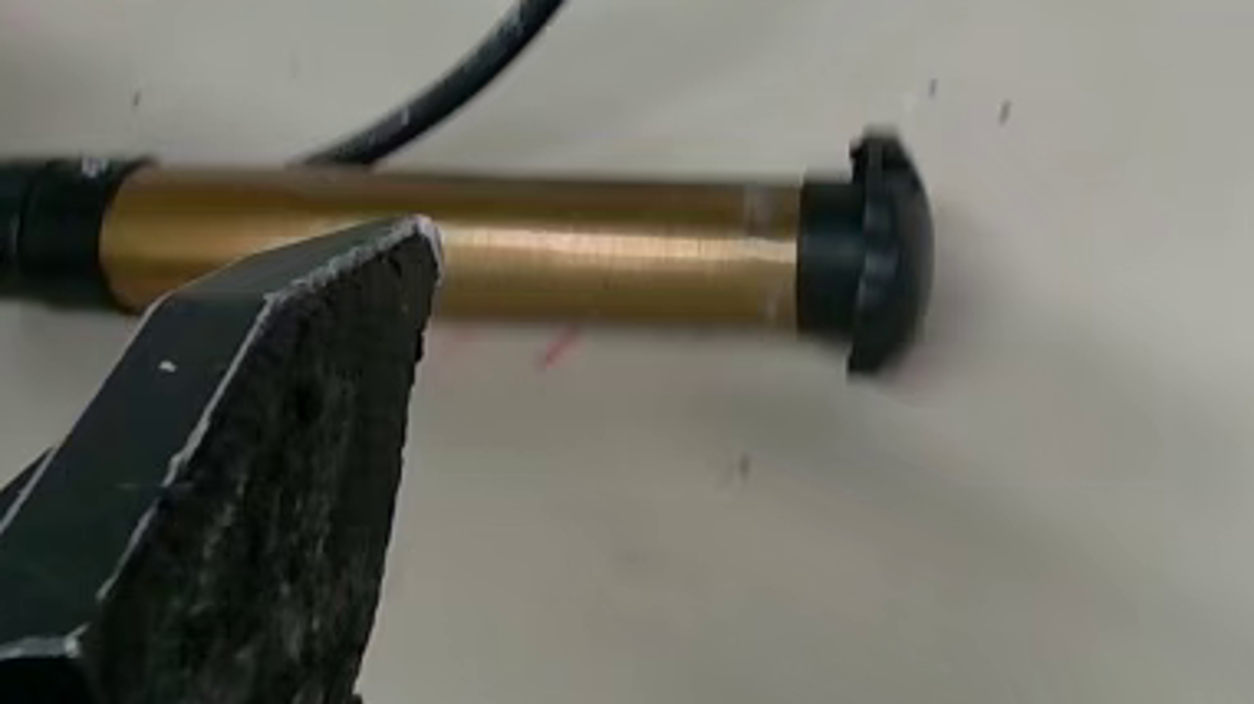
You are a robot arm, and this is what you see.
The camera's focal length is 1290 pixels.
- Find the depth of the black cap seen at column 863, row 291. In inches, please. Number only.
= 8.7
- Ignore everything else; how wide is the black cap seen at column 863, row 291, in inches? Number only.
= 0.9
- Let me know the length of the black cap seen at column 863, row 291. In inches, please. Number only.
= 1.7
